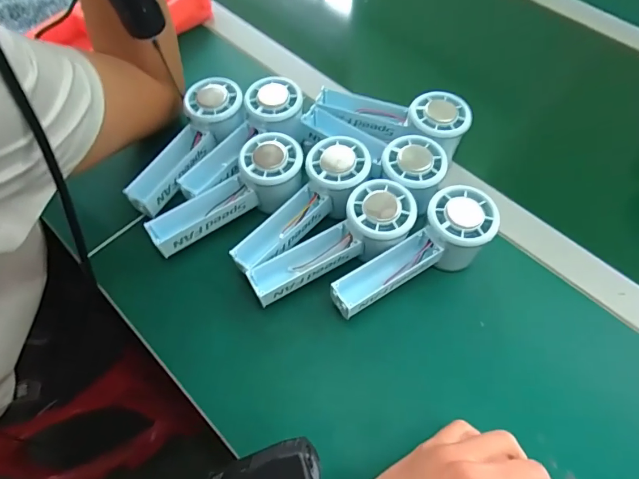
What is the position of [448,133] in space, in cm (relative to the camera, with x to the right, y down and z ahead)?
(12.0, -9.8, 38.5)

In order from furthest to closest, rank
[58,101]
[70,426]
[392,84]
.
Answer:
[392,84] → [70,426] → [58,101]

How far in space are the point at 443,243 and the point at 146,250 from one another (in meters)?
0.265

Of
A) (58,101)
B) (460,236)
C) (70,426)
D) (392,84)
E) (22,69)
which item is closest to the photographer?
(22,69)

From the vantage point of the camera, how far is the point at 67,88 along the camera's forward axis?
280 mm

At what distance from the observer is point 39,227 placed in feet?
1.363

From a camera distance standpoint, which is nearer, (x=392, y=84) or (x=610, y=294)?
(x=610, y=294)

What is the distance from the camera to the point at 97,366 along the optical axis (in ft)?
2.146

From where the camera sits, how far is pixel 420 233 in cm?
35.3

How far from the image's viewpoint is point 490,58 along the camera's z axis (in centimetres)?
108.4

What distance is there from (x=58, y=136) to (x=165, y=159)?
5.19 inches

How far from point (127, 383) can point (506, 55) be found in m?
1.139

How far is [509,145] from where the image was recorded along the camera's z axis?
114.2cm

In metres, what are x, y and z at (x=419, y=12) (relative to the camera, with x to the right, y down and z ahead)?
(0.273, -0.620, 1.135)

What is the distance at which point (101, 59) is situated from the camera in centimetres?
33.5

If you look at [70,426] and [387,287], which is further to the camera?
[70,426]

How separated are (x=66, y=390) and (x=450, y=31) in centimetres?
117.9

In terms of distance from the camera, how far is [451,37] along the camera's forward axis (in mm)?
1126

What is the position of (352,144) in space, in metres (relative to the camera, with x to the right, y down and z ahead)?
(0.030, -0.086, 0.376)

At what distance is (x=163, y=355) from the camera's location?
1.150 feet

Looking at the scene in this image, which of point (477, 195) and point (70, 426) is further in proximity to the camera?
point (70, 426)

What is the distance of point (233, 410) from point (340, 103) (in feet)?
1.019

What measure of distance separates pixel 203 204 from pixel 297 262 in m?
0.106
